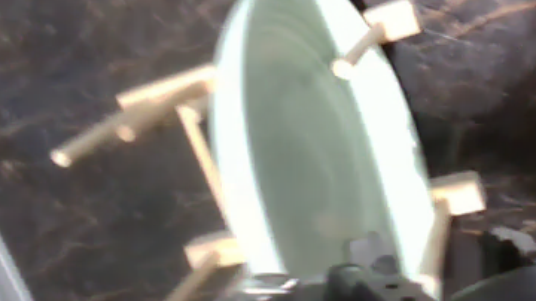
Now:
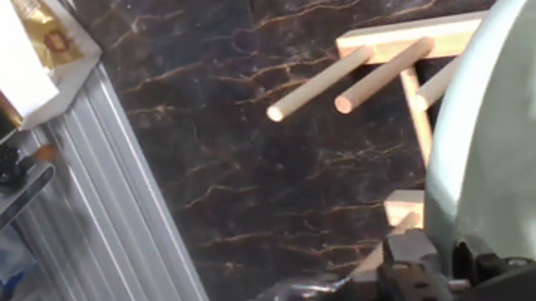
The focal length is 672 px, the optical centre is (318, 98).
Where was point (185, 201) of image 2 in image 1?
[38, 265]
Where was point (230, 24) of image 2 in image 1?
[78, 72]
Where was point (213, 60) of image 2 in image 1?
[63, 109]
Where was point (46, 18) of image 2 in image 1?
out of view
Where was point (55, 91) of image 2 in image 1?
out of view
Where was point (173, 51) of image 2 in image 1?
[20, 103]
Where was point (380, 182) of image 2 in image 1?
hidden
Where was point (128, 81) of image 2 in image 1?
out of view
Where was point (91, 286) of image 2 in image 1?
out of view
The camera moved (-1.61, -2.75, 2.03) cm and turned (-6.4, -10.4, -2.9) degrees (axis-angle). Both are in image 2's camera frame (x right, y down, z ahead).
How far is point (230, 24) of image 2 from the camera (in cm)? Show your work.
In image 1: (78, 72)
Lens distortion: small
Without the rotation = (78, 72) rotated by (6.4, 10.4, 2.9) degrees = (210, -10)
Parallax in y = -10 - 24 = -34 px
Pixels from centre = -10 - 98 = -108 px
Depth = (focal length * move down - pixels from centre * move ahead) / parallax = (672 * (-2.75) - (-108) * 2.03) / (-34) = (-1848 - (-219.24)) / (-34) = -1628.76 / (-34) = 47.9 cm
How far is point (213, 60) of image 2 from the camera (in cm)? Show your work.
In image 1: (63, 109)
Lens distortion: small
Without the rotation = (63, 109) rotated by (6.4, 10.4, 2.9) degrees = (196, 26)
Parallax in y = 26 - 60 = -34 px
Pixels from centre = 26 - 98 = -72 px
Depth = (focal length * move down - pixels from centre * move ahead) / parallax = (672 * (-2.75) - (-72) * 2.03) / (-34) = (-1848 - (-146.16)) / (-34) = -1701.84 / (-34) = 50.1 cm
